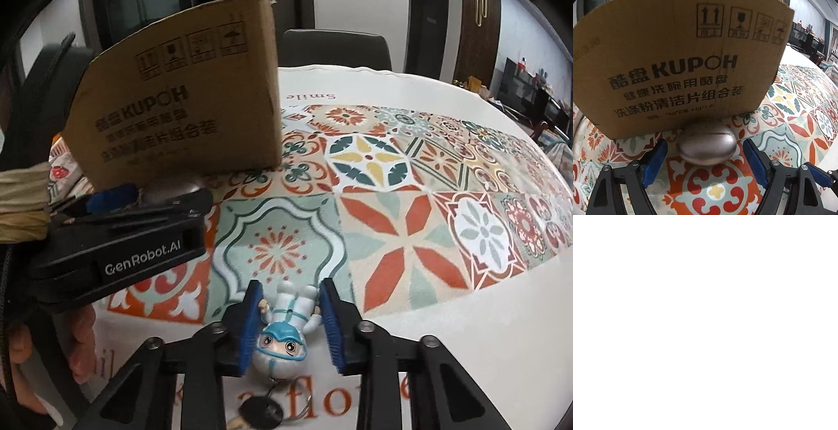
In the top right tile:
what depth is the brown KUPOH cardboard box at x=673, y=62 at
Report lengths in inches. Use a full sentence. The brown KUPOH cardboard box at x=673, y=62 is at a depth of 2.8 inches.
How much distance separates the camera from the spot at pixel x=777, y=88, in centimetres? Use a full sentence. The camera sees the spot at pixel x=777, y=88 at a depth of 20.5 centimetres.
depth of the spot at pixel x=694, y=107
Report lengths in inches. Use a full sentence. The distance between the lens and the spot at pixel x=694, y=107 is 4.5 inches.
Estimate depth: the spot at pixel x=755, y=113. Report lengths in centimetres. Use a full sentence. The spot at pixel x=755, y=113 appears at a camera distance of 16.1 centimetres.
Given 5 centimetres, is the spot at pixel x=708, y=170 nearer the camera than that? no
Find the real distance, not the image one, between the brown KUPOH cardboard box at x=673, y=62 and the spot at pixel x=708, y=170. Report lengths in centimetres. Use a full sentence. In the real scene, the brown KUPOH cardboard box at x=673, y=62 and the spot at pixel x=708, y=170 are separated by 10.8 centimetres, point to point.
